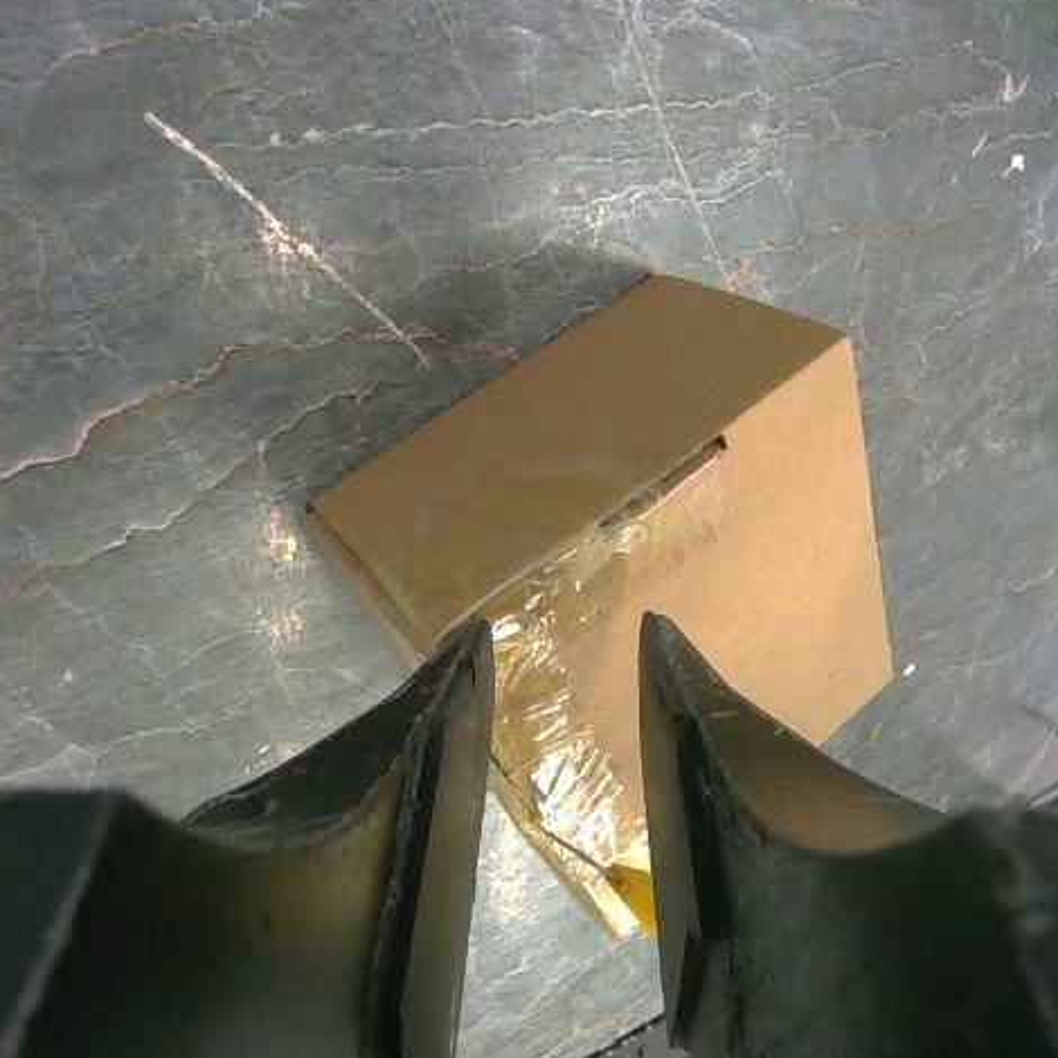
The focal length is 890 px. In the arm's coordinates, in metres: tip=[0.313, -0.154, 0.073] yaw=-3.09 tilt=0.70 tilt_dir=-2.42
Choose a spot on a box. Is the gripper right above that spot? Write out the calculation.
Box: pixel (606, 458)
Spot straight below the gripper: (532, 620)
Offset right in the picture ≈ 0.023 m
Offset up in the picture ≈ 0.022 m
Picture right, in the arm's axes = (cos(yaw), sin(yaw)) = (cos(-3.09), sin(-3.09)) = (-0.999, -0.052)
Picture up, in the arm's axes = (-sin(yaw), cos(yaw)) = (0.052, -0.999)
Move = offset right × picture right + offset up × picture up = 0.023 × (-0.999, -0.052) + 0.022 × (0.052, -0.999) = (-0.022, -0.023) m
Target = tip + move = (0.313, -0.154) + (-0.022, -0.023) = (0.291, -0.177) m
Length of the move = √((-0.022)² + (-0.023)²) = 0.032 m
Lined up (within 0.02 m)? 0.032 ≥ 0.02, so no
